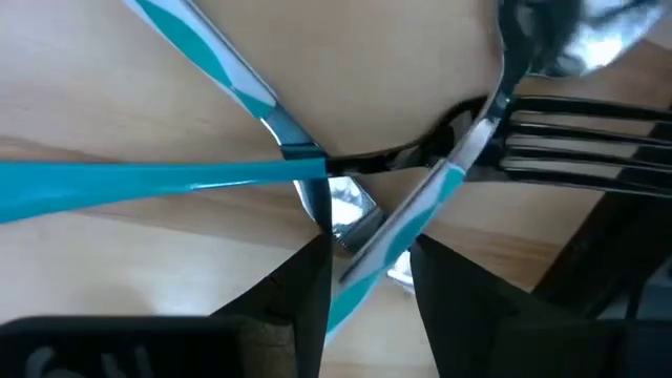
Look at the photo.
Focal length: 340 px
what's the side-to-side gap from the fingers to the spoon handle near x=399, y=227
(Unit: centimetres) Positive means right.
0.6
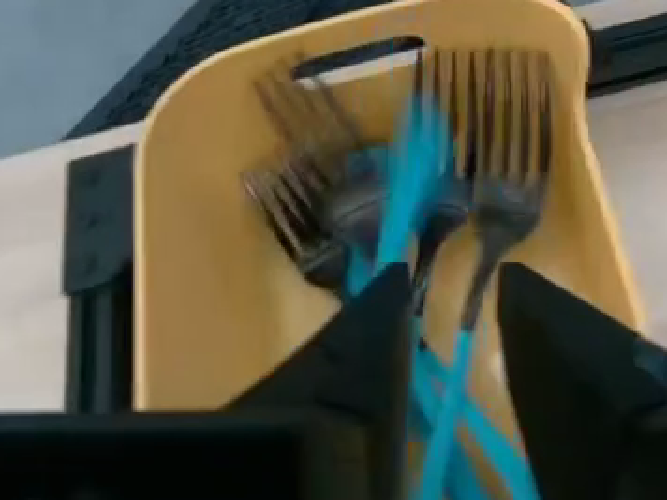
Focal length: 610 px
what's the side-to-side gap from the fingers to the blurred fork handle near x=398, y=244
(Unit: centimetres) Use signs: + is right.
-1.1
